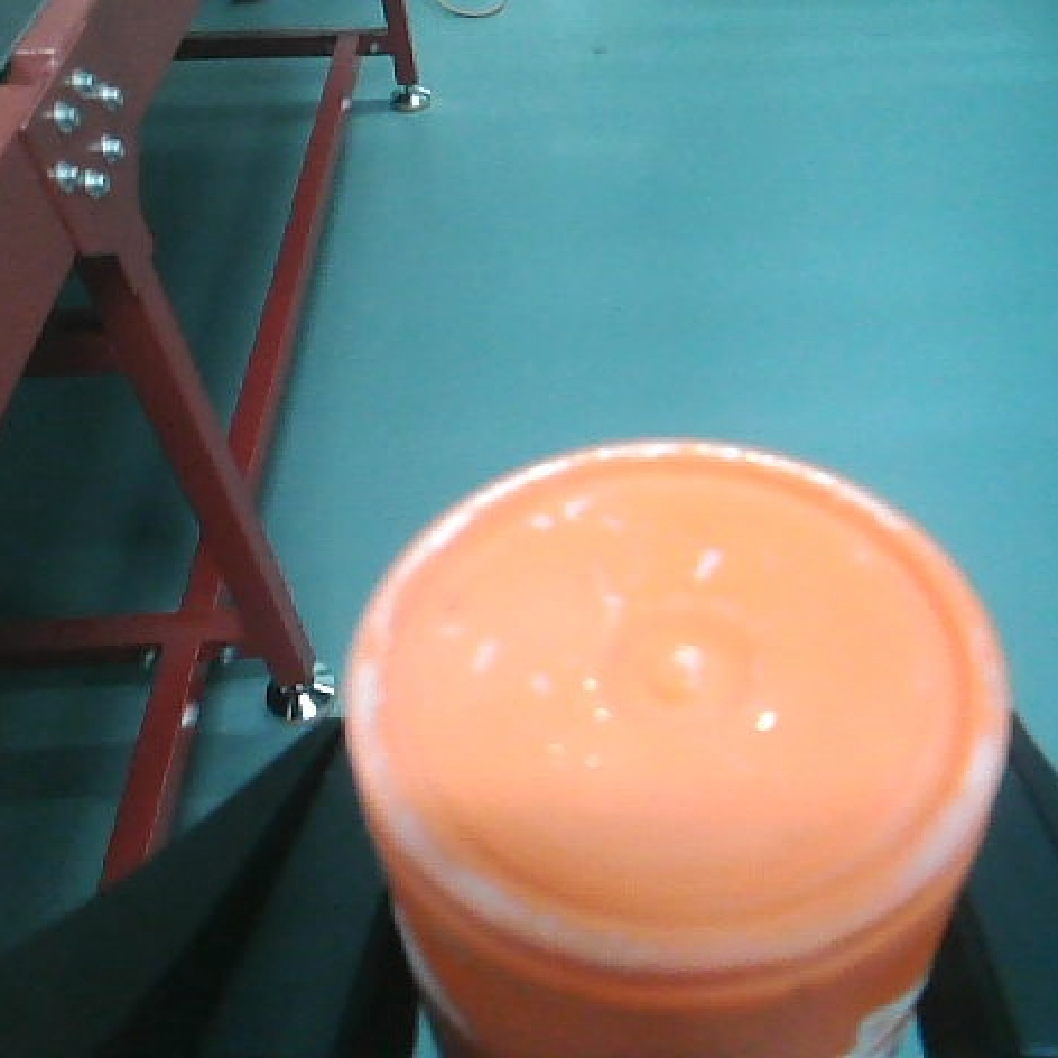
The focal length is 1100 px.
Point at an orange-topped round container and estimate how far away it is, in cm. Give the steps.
Pixel: (678, 722)
Opposite edges: (353, 749), (1003, 749)
Apparent span = 1003 - 353 = 650 px
Physical span: about 5.5 cm
Depth = focal length * physical span / apparent span = 1100 * 5.5 / 650 = 9.3 cm
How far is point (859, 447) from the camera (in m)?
1.549
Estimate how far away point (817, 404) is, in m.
1.615
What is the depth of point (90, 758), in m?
1.263
